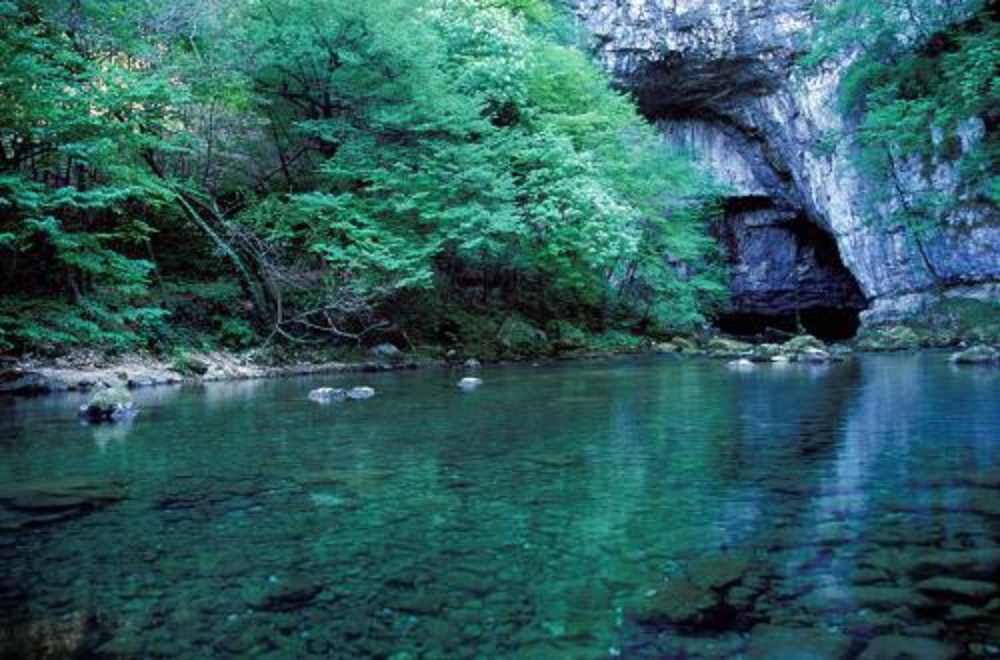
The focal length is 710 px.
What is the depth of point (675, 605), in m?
2.344
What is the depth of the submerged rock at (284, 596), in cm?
250.4
